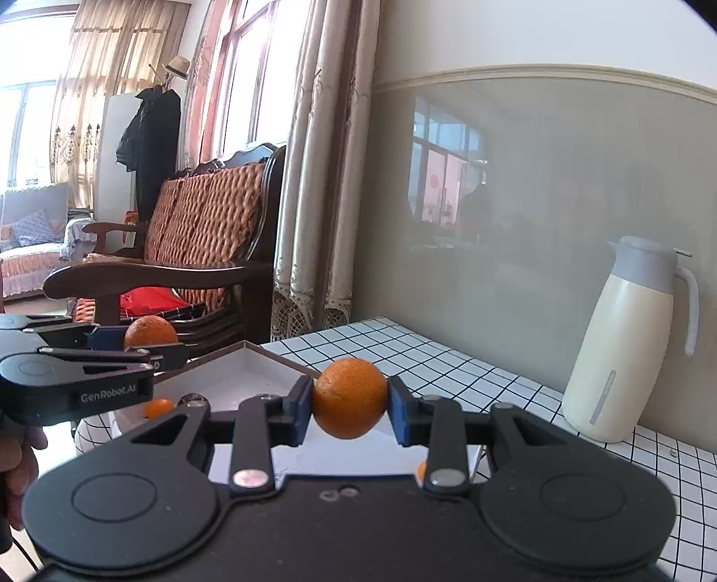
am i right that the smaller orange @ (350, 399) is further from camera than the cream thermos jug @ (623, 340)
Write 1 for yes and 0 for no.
0
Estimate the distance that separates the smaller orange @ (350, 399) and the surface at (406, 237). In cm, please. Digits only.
62.3
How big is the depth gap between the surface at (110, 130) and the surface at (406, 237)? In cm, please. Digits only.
145.1
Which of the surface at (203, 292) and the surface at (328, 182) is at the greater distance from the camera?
surface at (203, 292)
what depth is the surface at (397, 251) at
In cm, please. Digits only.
72.4
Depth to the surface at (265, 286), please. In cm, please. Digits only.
85.9
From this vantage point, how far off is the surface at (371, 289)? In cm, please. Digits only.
78.8
